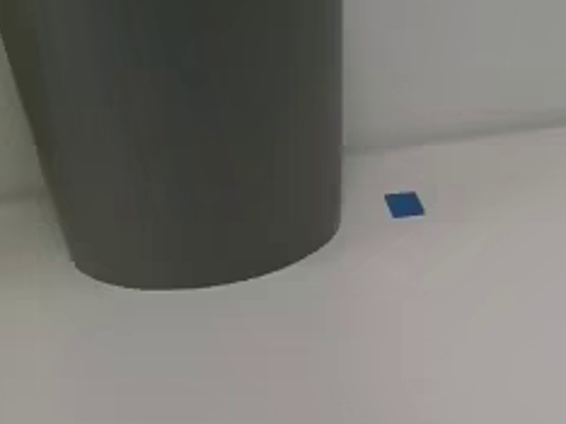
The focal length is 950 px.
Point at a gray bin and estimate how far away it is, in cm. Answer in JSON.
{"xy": [170, 20], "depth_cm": 41.9}
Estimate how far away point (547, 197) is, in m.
0.533
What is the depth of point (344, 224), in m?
0.535
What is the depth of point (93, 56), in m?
0.432
